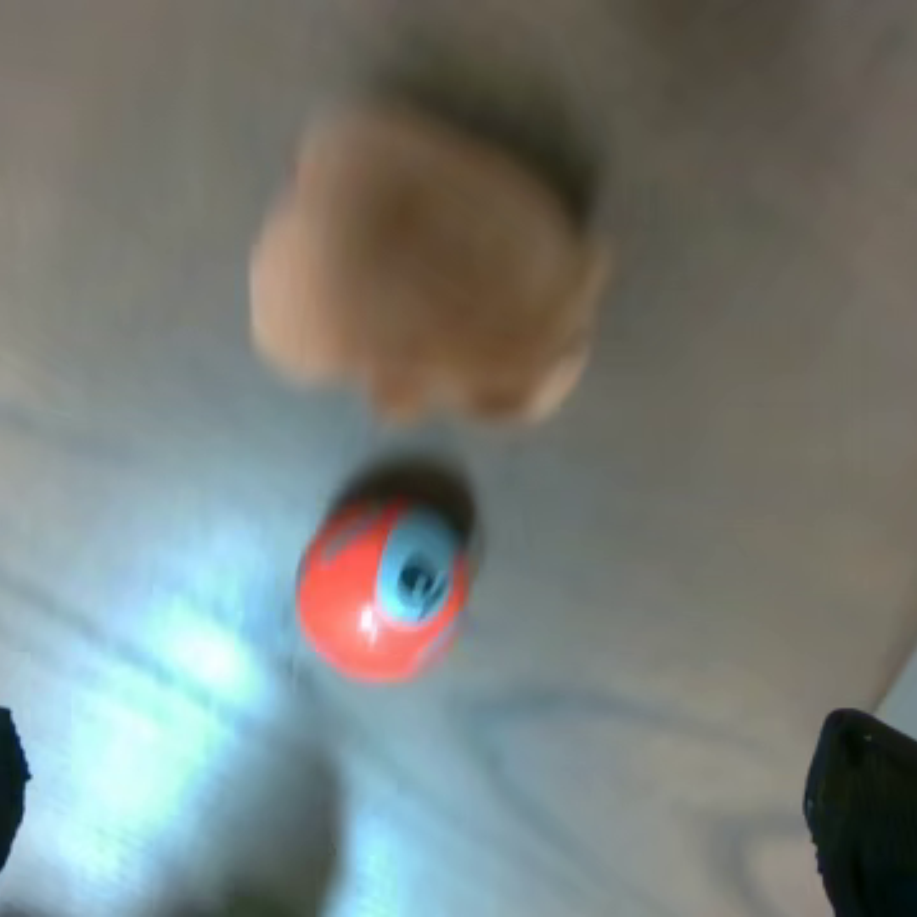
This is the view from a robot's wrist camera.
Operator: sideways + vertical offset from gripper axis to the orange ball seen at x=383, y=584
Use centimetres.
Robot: left by 0.5 centimetres / down by 7.6 centimetres
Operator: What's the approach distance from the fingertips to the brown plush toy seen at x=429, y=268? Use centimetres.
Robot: 14.3 centimetres
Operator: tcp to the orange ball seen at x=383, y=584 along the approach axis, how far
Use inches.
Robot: 5.6 inches
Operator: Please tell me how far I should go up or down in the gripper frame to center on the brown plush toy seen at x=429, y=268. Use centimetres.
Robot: up by 2.2 centimetres
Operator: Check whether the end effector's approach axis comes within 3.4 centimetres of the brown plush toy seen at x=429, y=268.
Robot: yep
